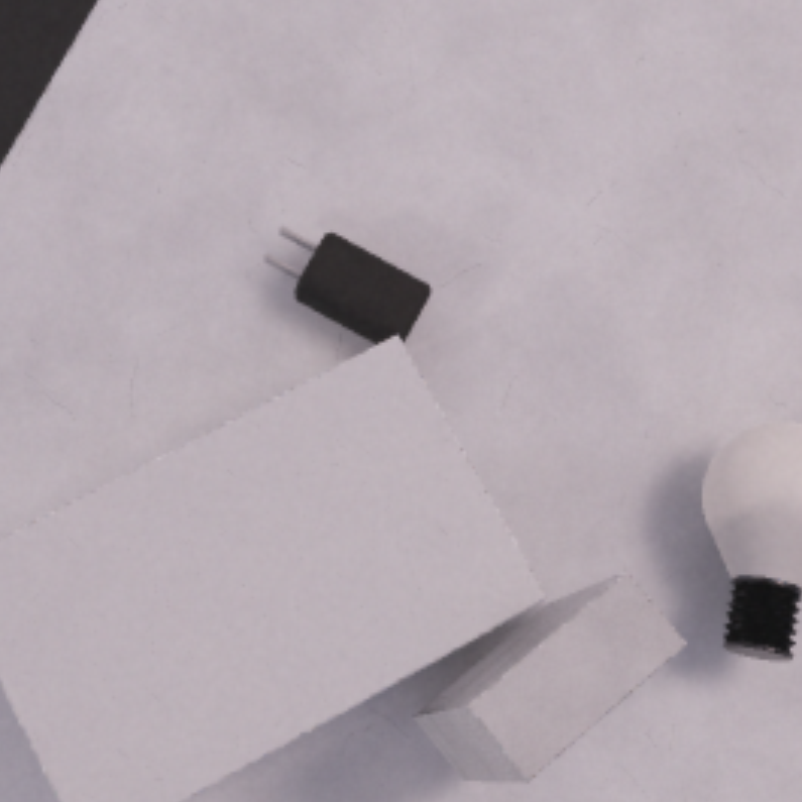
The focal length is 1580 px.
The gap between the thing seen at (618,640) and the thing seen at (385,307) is 11.2 centimetres.
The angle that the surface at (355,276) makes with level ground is 0°.
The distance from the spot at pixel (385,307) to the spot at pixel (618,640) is 16.2 centimetres.
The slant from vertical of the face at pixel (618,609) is 89°.
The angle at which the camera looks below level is 74°.
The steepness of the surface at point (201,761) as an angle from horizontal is 0°.
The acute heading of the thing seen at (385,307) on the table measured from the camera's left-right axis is 28°.
